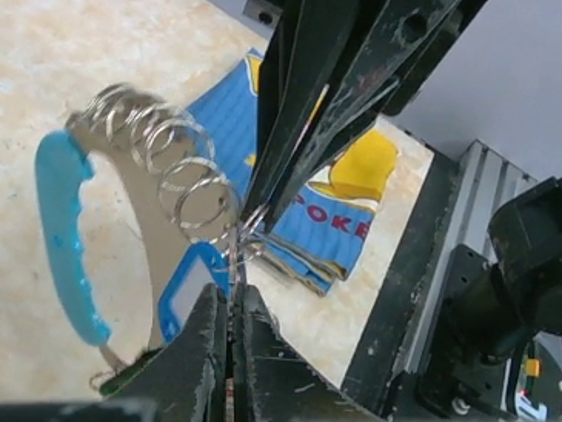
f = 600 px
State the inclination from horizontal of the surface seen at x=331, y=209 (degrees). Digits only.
11

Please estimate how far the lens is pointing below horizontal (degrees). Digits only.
41

